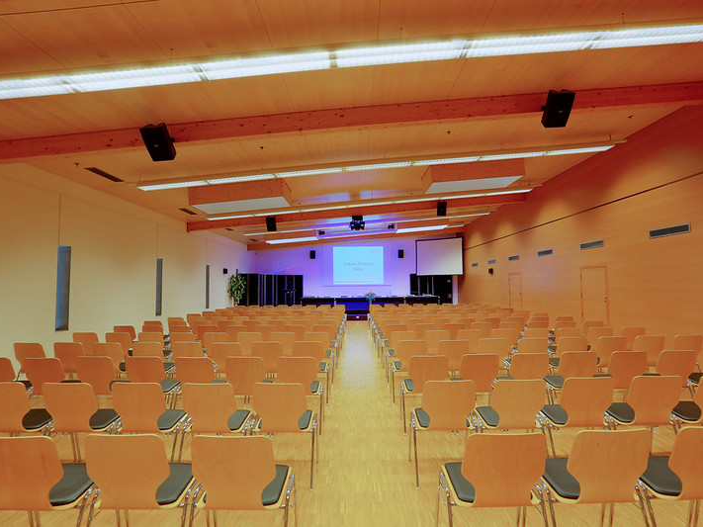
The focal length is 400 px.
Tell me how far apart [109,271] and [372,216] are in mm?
8360

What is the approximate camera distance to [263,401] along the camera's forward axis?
3254 mm

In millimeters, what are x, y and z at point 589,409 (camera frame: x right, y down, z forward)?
(1959, 1202, 3228)

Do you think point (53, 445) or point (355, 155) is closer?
point (53, 445)

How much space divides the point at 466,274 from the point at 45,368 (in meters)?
17.7

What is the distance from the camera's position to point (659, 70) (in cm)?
508

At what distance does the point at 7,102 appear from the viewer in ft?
16.1

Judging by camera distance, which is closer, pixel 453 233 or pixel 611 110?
pixel 611 110

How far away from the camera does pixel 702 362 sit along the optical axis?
6.15 m

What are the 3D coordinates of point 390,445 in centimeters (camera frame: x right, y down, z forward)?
(39, 183, 399)

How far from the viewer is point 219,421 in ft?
10.7

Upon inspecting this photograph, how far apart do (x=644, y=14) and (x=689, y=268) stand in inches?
172

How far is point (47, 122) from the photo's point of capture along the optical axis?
18.0ft

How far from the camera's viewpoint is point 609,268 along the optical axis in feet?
28.0

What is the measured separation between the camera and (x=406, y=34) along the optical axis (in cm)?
403

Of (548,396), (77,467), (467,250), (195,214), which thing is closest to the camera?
(77,467)

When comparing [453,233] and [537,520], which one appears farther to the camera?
[453,233]

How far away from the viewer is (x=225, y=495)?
216 centimetres

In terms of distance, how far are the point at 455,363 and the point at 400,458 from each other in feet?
6.43

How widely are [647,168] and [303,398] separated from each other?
7.79 meters

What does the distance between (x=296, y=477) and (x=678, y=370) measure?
4166 mm

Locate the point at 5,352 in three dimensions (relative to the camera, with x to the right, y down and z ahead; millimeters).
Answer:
(-5862, 1508, 6810)

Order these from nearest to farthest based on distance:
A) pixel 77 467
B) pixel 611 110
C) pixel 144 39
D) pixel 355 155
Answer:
pixel 77 467 < pixel 144 39 < pixel 611 110 < pixel 355 155
